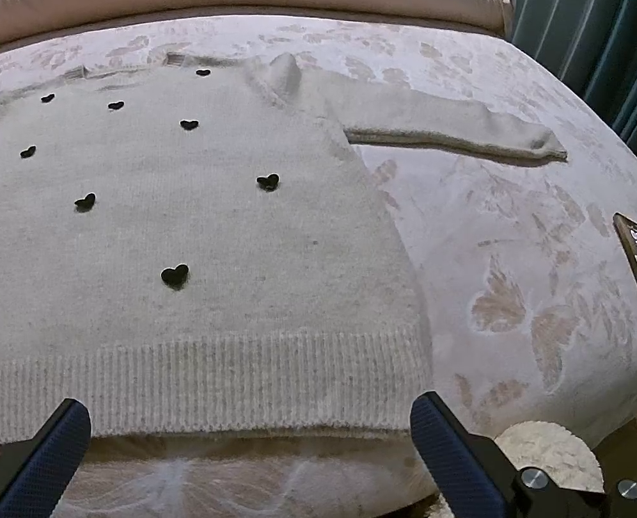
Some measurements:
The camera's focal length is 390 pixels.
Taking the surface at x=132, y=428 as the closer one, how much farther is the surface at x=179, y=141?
17.7 cm.

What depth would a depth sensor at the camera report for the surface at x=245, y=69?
50.2 cm.

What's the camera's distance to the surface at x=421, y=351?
25.3 cm.

